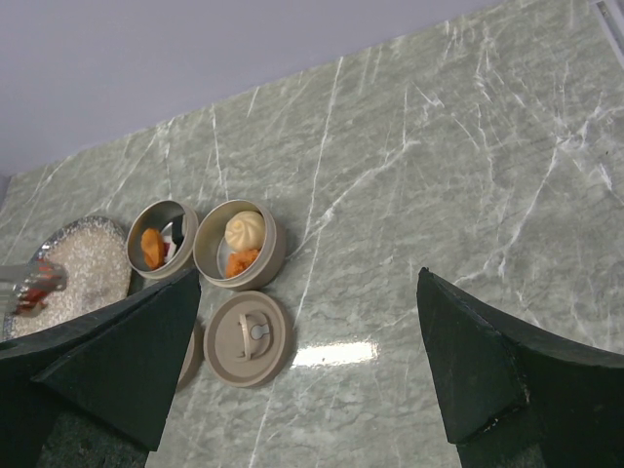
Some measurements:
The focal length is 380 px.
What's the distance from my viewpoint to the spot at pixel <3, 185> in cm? 84.6
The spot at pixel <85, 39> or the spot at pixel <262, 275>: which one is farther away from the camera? spot at pixel <85, 39>
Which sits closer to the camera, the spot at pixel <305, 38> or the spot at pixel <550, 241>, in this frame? spot at pixel <550, 241>
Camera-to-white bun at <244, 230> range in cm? 49.4
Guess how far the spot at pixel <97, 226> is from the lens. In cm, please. 64.5
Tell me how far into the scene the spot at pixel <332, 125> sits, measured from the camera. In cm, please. 55.7
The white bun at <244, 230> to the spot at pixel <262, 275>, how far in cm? 6.7
